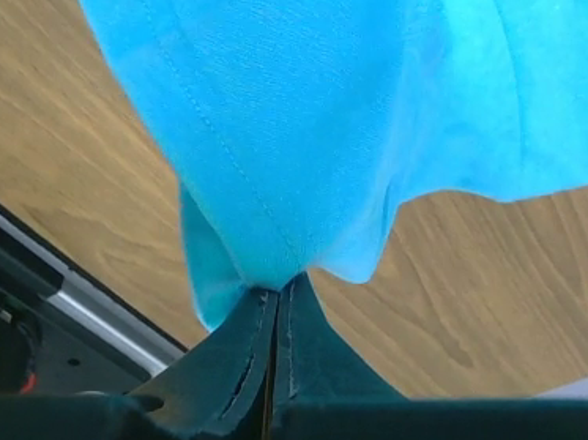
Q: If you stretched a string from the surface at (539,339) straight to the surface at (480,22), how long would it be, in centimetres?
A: 22.1
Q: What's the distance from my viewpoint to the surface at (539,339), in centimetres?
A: 36.4
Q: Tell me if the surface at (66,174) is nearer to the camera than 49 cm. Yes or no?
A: Yes.
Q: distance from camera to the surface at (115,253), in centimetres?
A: 28.5
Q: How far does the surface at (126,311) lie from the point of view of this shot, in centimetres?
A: 32.1
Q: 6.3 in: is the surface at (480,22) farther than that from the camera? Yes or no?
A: Yes.
